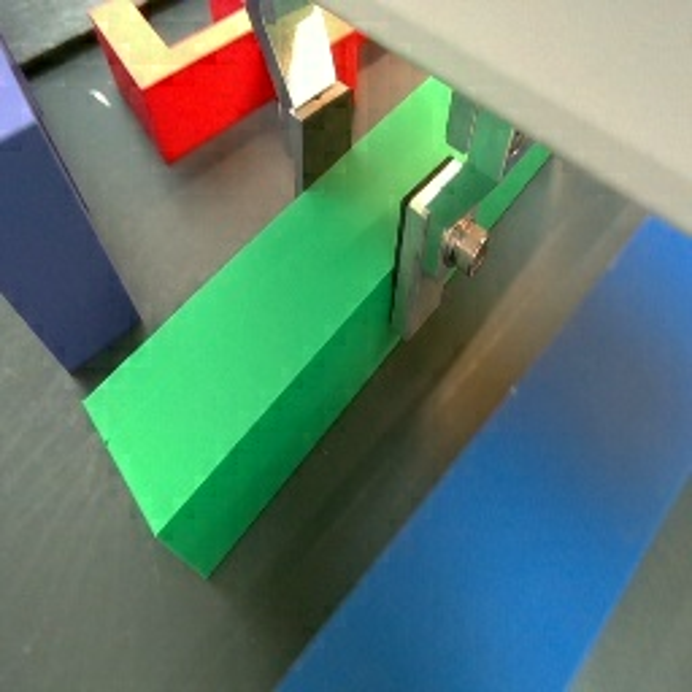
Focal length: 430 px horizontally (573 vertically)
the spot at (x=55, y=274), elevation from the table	3.2 centimeters
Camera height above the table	13.0 centimeters
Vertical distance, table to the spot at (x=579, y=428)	3.7 centimeters
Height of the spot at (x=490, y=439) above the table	3.7 centimeters
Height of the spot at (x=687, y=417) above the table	3.6 centimeters
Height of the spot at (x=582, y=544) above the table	3.7 centimeters
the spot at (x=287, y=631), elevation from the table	0.0 centimeters
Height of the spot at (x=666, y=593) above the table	0.0 centimeters
